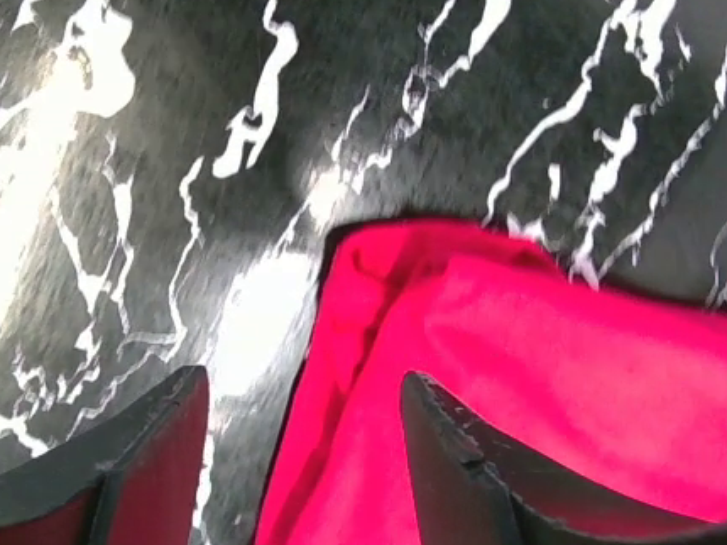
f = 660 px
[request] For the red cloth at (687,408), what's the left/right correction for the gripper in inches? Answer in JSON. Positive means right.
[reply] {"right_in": 6}
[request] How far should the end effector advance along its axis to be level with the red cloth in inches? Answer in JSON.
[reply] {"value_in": 2}
